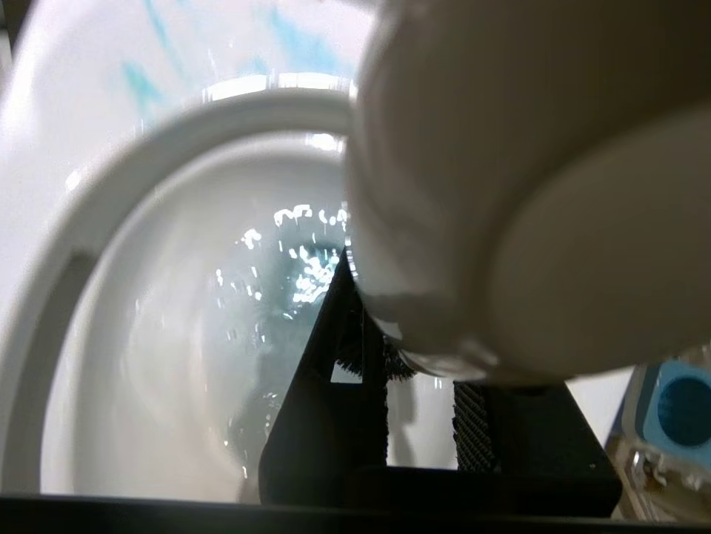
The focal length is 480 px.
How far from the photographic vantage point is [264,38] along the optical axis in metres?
0.268

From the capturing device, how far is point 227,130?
11.92 inches

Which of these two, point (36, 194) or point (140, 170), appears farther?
point (140, 170)

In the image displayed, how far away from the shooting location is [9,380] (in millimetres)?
253

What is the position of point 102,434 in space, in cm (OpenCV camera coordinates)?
(-16.9, 11.1, 32.1)

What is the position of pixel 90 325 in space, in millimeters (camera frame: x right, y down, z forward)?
(-172, 38, 313)

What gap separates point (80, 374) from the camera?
30.8cm

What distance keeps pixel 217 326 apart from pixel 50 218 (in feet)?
0.557

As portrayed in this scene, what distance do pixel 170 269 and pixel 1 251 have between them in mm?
121

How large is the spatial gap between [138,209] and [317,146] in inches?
4.98

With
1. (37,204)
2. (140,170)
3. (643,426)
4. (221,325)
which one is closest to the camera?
(37,204)

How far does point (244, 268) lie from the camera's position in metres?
0.406

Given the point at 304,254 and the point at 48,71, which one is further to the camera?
the point at 304,254

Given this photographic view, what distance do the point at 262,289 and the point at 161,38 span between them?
219mm

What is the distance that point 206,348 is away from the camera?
387 mm

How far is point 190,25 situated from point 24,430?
244 mm

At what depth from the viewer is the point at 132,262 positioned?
0.330 metres

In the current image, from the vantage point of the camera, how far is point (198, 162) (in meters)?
0.320

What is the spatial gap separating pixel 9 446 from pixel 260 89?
23.7 centimetres

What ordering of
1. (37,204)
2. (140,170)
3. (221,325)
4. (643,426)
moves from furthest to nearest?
(643,426), (221,325), (140,170), (37,204)

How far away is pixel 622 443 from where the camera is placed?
654mm

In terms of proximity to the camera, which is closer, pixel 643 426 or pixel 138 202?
pixel 138 202

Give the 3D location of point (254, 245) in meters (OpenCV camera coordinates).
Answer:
(-0.084, -0.019, 0.401)
